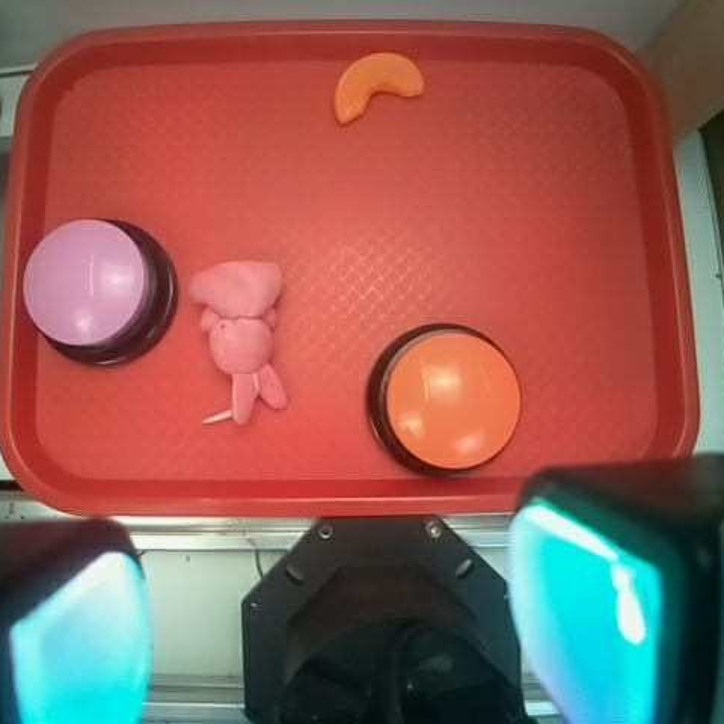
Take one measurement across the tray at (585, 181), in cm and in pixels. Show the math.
True size ≈ 42.2 cm
Edges: (3, 269), (687, 269)
Size in pixels = 687 − 3 = 684 px
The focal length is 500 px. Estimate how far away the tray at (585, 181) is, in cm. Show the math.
Depth = focal length × true size / size in pixels = 500 × 42.2 / 684 = 30.8 cm
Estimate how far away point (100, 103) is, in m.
0.314
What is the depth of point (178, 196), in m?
0.309
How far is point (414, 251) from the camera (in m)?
0.308
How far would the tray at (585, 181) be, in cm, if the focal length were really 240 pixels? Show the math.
Depth = focal length × true size / size in pixels = 240 × 42.2 / 684 = 14.8 cm
